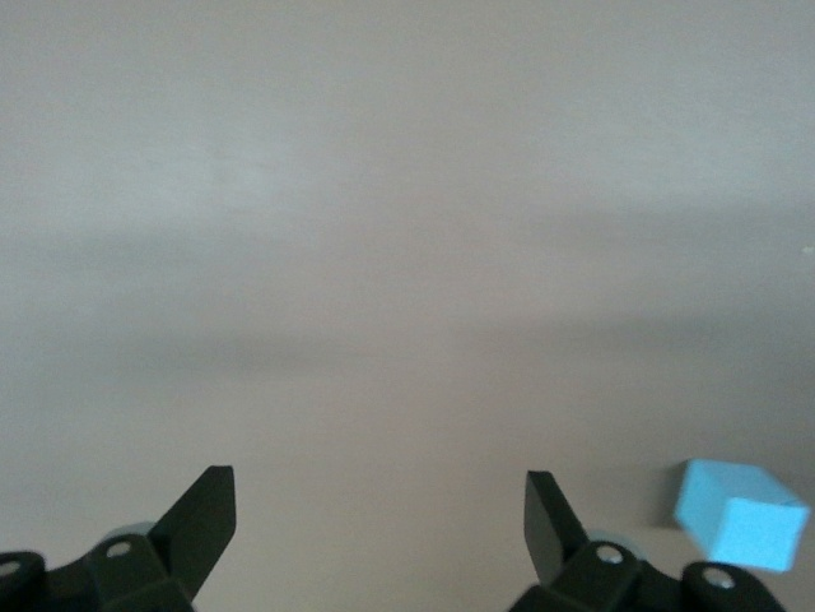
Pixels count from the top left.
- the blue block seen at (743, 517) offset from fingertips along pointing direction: 8 inches
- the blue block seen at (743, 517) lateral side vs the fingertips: Right
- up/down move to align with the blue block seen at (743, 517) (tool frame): Down by 4 inches
